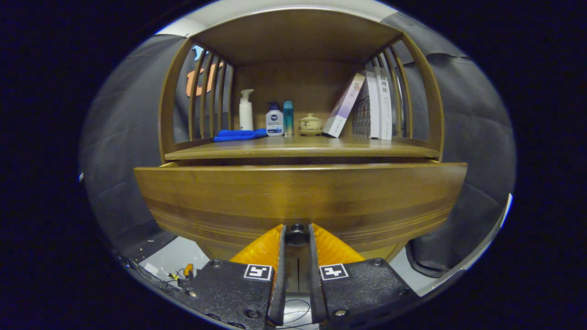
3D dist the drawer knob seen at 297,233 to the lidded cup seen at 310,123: 38.9 cm
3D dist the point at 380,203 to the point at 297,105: 47.3 cm
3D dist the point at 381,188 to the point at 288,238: 11.3 cm
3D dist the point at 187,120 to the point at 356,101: 111.9 cm
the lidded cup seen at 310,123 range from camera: 44.2 cm
